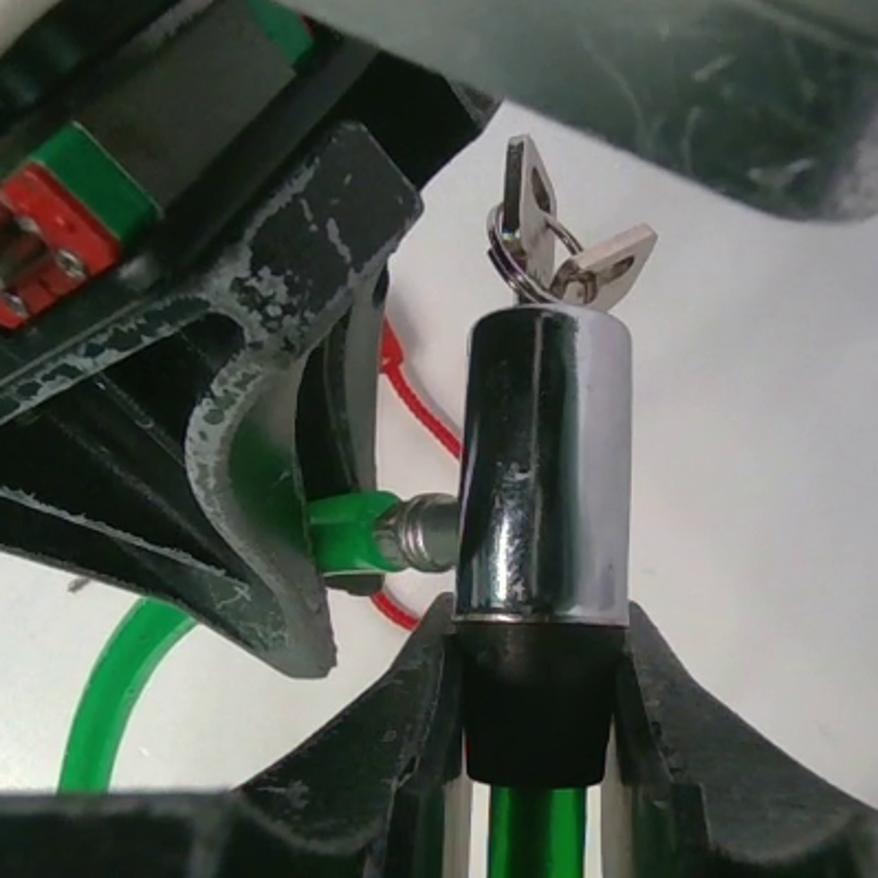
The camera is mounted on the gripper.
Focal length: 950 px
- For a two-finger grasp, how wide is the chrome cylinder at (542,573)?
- 2.0cm
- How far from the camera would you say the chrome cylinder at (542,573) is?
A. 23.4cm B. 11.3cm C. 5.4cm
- B
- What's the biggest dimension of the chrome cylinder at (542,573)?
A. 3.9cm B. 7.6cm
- A
